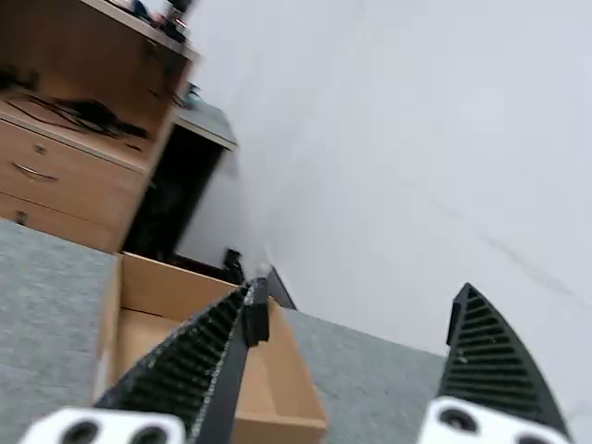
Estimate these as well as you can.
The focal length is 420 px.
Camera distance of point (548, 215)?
roughly 0.729m
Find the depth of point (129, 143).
roughly 1.209m
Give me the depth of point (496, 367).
roughly 0.093m
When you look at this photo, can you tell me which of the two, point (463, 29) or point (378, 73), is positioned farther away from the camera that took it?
point (378, 73)
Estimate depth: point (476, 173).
roughly 0.879m
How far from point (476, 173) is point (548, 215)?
roughly 0.182m
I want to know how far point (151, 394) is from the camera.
roughly 0.082m
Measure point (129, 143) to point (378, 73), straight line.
roughly 0.793m
